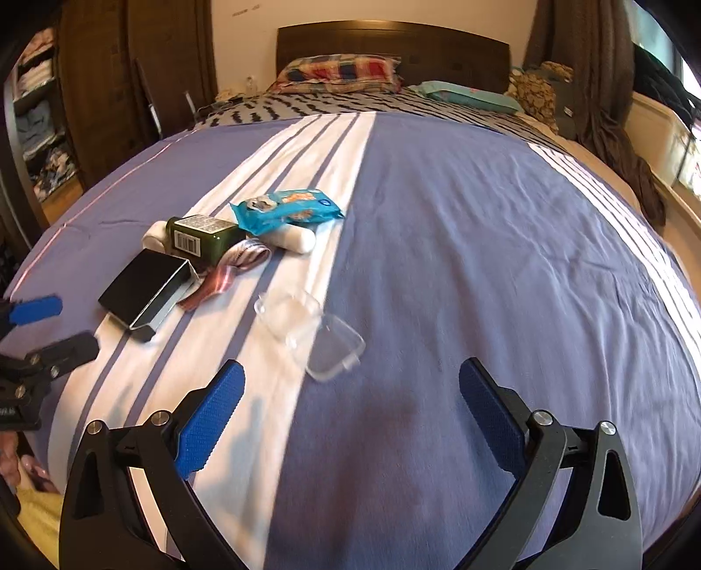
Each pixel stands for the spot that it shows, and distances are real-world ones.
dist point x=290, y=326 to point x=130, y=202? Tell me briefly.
About 41.3cm apart.
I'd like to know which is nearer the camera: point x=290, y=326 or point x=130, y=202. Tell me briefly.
Point x=290, y=326 is nearer the lens.
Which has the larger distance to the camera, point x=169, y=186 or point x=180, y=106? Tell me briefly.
Point x=180, y=106, I'd say.
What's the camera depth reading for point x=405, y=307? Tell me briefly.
16.8cm.
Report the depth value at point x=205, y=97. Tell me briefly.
Roughly 138.0cm.
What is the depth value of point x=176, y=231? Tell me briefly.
I'd say 18.7cm.
